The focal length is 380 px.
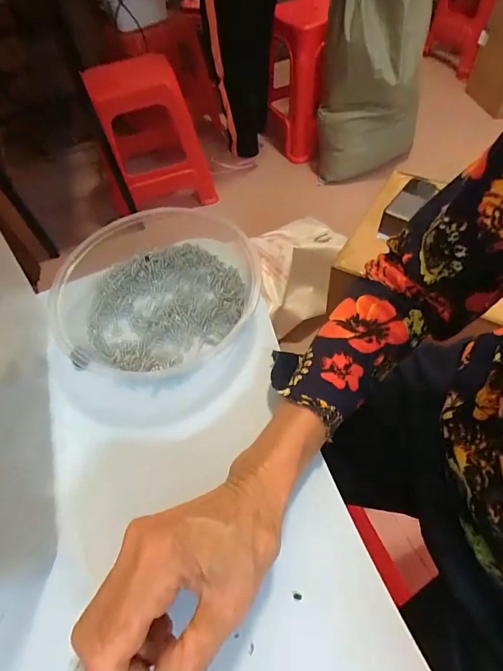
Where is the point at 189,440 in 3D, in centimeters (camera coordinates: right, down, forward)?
(-4.9, 8.5, 30.7)

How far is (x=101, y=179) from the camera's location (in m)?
1.552

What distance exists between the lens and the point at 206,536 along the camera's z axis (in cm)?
20.2

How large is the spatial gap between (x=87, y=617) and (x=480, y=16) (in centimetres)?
286.3

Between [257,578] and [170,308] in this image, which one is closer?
[257,578]

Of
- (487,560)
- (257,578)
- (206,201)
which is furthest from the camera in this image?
(206,201)

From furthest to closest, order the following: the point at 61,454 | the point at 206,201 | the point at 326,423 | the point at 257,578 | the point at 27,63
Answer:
1. the point at 206,201
2. the point at 27,63
3. the point at 61,454
4. the point at 326,423
5. the point at 257,578

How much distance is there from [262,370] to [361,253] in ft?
1.624

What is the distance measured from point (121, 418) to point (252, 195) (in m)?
1.531

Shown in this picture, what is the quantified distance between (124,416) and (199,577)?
6.27 inches

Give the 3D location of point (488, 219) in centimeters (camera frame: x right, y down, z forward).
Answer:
(15.4, -7.5, 24.9)

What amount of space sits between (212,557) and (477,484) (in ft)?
0.770

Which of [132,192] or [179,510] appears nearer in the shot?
[179,510]

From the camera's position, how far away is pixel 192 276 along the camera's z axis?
38.8 centimetres

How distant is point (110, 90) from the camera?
1.429 meters

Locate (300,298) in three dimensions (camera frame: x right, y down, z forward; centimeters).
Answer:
(14.3, -10.7, 111.4)

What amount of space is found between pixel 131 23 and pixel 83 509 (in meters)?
1.708

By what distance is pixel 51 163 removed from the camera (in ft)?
5.210

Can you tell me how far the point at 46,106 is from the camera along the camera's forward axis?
1.297m

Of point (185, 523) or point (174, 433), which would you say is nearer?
point (185, 523)

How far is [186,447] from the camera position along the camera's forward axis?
0.305 meters

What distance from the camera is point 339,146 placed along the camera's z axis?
4.868 feet

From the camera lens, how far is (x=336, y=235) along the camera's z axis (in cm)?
133.2
